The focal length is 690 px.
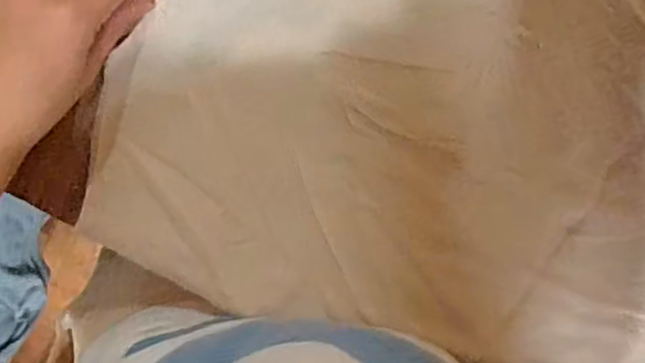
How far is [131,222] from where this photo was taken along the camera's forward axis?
44.3 cm

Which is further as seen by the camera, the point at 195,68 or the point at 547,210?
the point at 547,210

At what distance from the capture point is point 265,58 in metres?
0.426

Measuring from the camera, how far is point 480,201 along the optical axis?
0.472 m

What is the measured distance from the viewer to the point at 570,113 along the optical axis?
0.464 m

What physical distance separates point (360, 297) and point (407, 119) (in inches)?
4.67

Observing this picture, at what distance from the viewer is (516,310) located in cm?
49.0

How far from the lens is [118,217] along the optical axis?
44.0 centimetres

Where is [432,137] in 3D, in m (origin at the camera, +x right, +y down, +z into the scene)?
(0.065, -0.029, 0.458)

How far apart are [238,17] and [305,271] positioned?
0.170m

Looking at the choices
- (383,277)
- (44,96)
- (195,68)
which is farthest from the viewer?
(383,277)

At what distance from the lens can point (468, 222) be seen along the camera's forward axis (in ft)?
1.554

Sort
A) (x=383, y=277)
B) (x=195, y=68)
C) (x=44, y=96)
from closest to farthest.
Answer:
(x=44, y=96), (x=195, y=68), (x=383, y=277)

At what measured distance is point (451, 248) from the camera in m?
0.476

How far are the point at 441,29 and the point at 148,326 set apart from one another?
0.923ft

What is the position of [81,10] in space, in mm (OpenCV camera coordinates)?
(-125, -89, 338)

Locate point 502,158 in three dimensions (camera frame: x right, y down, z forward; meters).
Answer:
(0.107, -0.017, 0.466)

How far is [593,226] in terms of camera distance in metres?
0.485

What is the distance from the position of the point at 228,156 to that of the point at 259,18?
91 mm

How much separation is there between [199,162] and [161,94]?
5.1 cm

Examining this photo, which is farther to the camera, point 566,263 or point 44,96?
point 566,263

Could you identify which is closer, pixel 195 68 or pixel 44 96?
pixel 44 96

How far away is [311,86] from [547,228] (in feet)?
0.569
